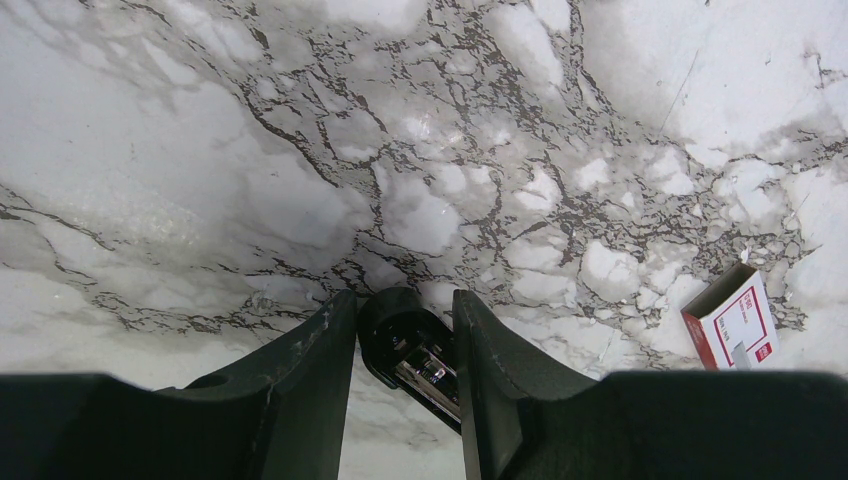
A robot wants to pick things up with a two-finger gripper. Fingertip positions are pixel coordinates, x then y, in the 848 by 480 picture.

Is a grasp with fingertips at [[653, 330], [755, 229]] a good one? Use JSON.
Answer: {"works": false, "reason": "slips"}

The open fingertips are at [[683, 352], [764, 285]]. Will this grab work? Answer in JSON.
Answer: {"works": true}

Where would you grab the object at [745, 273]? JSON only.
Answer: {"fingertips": [[684, 365], [770, 290]]}

